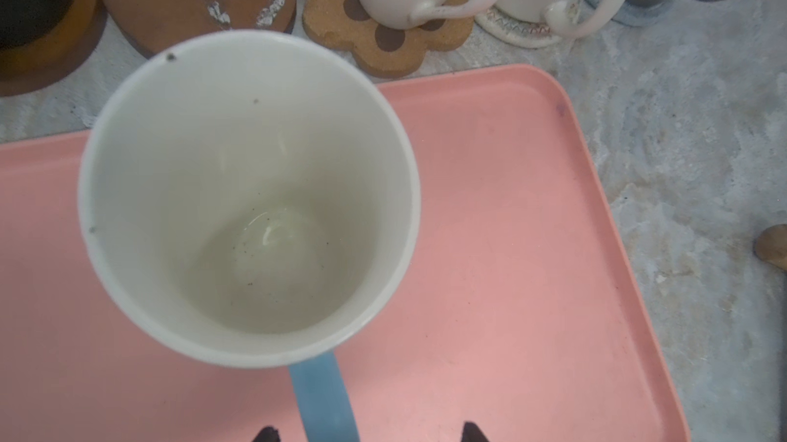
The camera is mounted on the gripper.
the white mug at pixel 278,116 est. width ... 8cm
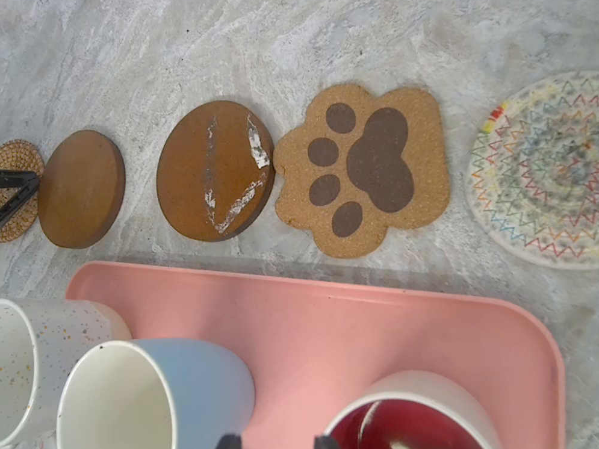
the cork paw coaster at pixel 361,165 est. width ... 12cm
